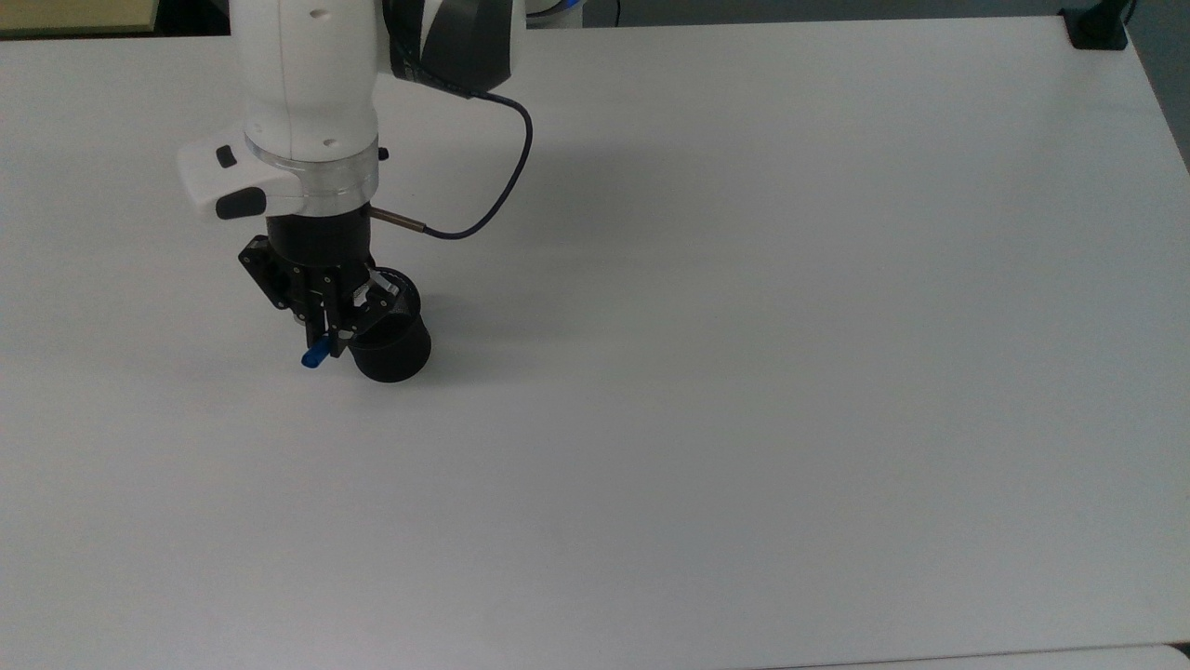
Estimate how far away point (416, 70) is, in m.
0.584
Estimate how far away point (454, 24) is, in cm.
55.4
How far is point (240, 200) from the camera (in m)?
0.546
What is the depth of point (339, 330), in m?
0.698
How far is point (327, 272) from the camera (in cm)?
64.9
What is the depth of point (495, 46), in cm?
56.9
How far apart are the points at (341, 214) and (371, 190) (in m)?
0.028
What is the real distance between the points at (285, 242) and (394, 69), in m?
0.148
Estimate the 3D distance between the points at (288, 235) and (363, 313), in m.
0.098
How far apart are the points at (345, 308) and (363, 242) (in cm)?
9.1
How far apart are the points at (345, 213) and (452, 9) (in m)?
0.162
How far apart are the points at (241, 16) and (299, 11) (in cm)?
3.9
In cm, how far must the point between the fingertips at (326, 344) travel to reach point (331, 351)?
1.7
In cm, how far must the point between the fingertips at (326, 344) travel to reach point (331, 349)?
1.8
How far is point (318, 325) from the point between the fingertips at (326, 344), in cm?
2.2
